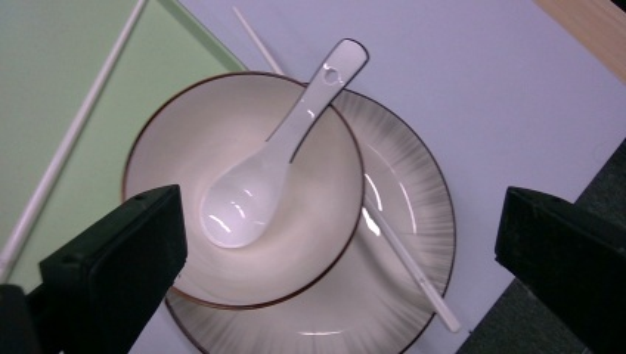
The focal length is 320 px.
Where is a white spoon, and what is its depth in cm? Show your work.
Location: (276, 158)
Opposite edges: (215, 244), (338, 42)
Size in the image = √((338 − 215)² + (244 − 42)²) = 237 px
Actual size ≈ 12.9 cm
Distance from the camera = focal length × actual size ÷ size in the image = 320 × 12.9 ÷ 237 = 17.4 cm
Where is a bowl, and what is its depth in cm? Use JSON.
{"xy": [318, 210], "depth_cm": 19.6}
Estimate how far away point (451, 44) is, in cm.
26.5
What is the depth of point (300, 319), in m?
0.197
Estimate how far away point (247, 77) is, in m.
0.165
